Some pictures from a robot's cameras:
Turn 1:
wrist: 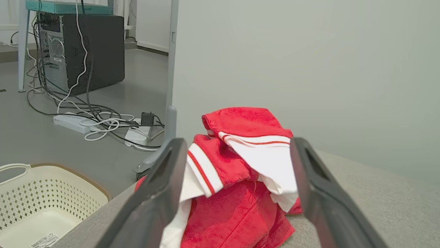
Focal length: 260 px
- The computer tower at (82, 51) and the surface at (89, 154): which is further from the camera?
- That would be the computer tower at (82, 51).
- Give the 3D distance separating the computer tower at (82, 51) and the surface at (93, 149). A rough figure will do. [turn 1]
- Straight line: 818 mm.
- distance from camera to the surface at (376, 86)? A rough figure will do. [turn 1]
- That's 673 mm.
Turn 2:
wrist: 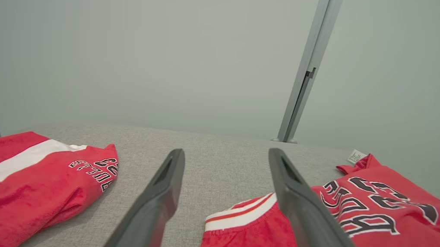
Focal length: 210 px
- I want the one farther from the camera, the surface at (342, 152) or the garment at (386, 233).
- My answer is the surface at (342, 152).
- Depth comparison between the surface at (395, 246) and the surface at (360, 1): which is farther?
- The surface at (360, 1), by depth.
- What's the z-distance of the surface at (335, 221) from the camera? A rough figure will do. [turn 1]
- It's 67 mm away.
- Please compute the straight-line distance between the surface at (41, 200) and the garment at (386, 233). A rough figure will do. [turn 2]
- Around 326 mm.
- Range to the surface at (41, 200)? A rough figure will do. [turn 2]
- That's 199 mm.
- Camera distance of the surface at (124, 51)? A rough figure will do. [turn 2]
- I'd estimate 619 mm.
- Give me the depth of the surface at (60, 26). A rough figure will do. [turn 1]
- Close to 1512 mm.
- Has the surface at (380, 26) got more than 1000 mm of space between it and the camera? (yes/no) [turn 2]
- no
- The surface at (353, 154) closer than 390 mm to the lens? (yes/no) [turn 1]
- no
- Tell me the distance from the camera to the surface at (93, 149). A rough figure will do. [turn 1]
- The camera is 1187 mm from the surface at (93, 149).
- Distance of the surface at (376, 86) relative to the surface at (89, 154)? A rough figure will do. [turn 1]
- roughly 1104 mm
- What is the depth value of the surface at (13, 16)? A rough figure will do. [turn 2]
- Approximately 562 mm.
